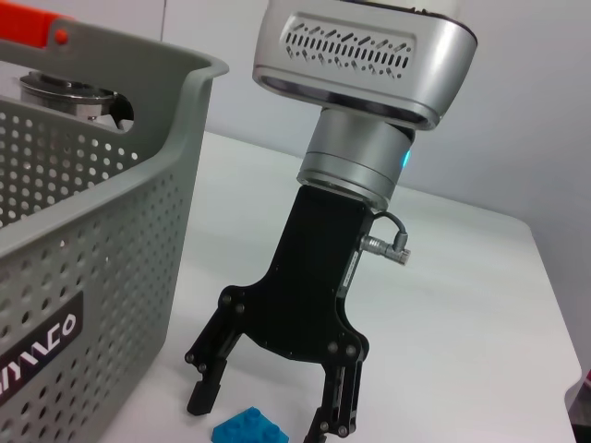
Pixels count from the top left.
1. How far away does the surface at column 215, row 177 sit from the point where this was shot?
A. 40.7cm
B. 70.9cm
B
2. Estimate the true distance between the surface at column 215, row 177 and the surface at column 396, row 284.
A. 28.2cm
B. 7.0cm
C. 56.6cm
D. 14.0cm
A
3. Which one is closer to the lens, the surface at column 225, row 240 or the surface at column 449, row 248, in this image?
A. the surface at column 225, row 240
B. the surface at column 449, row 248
A
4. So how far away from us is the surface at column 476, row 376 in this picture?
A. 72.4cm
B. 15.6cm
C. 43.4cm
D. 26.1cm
C
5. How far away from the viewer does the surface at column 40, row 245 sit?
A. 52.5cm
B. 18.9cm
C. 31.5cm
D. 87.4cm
B
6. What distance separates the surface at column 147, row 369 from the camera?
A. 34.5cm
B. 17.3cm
A
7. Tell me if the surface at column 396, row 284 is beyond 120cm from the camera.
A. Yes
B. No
B
